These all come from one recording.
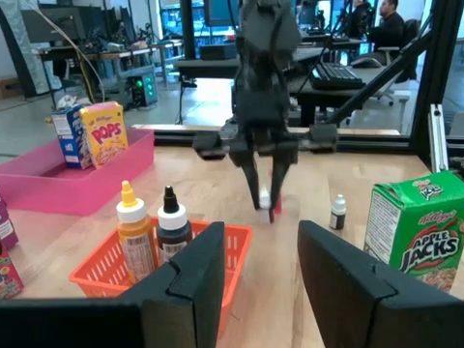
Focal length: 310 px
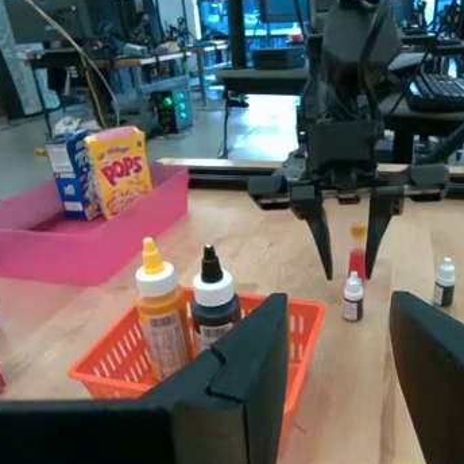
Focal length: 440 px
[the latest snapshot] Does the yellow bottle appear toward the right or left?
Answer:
left
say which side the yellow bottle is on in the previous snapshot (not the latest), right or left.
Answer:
left
